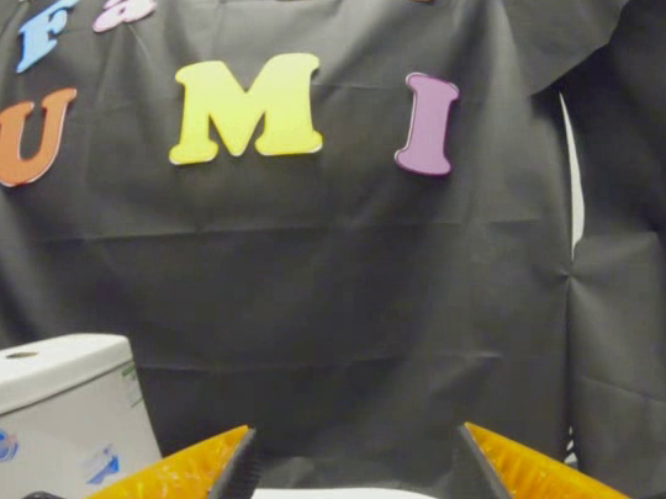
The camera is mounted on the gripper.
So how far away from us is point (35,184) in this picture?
34.8 in.
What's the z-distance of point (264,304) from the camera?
40.5 in.
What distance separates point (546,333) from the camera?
38.5 in.
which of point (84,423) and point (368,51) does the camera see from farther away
Point (368,51).
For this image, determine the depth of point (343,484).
41.0 in.
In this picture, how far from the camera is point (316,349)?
41.4 in.
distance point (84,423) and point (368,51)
44.2 in.
